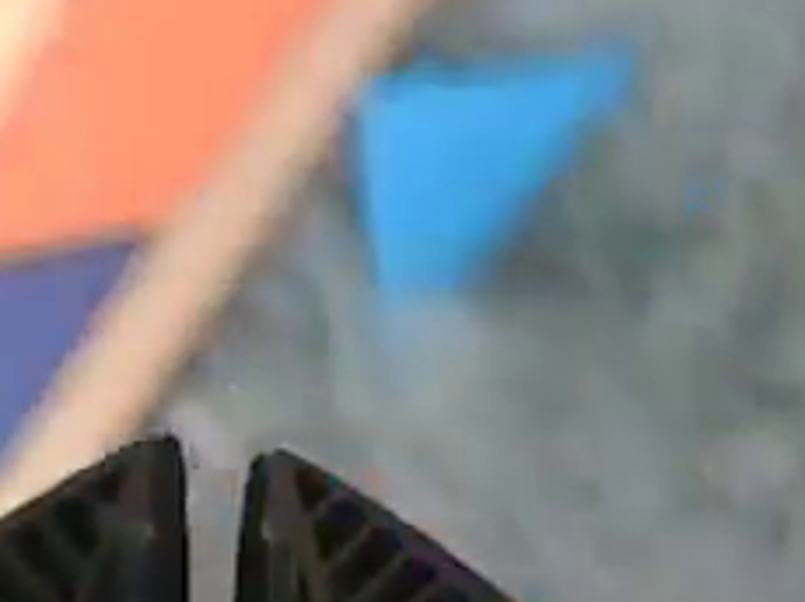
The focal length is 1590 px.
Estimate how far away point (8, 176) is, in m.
0.191
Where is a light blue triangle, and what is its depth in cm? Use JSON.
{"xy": [463, 141], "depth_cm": 18.8}
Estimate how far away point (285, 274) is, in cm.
20.1
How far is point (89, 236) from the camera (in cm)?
19.2
